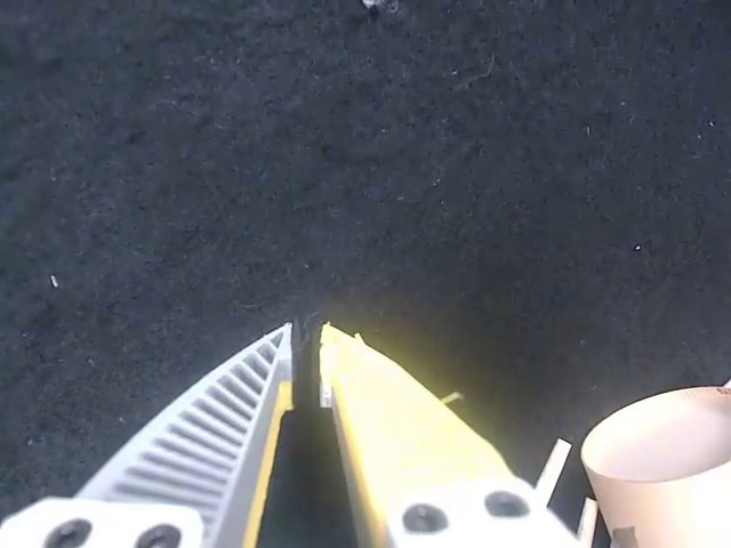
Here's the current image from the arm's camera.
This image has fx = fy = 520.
For this photo, is the cup at (663, 458) or point (371, 428) closer to the camera?
[A] point (371, 428) [B] the cup at (663, 458)
A
Quick check: how far is point (371, 428) from the cup at (663, 458)?
[A] 10.5 cm [B] 5.1 cm
A
Could you estimate how far point (416, 480) is from the camera?
[A] 8.2 cm [B] 4.4 cm [C] 2.4 cm
A
From the camera's point of view, is point (431, 435) or point (290, 45) farther away?
[A] point (431, 435) [B] point (290, 45)
B
How much distance separates the camera from point (599, 389)?
[A] 17.9 cm [B] 32.8 cm
A
Checking: how far is point (290, 45) from point (416, 480)?
[A] 2.9 cm [B] 25.6 cm [C] 6.0 cm [D] 12.4 cm
D
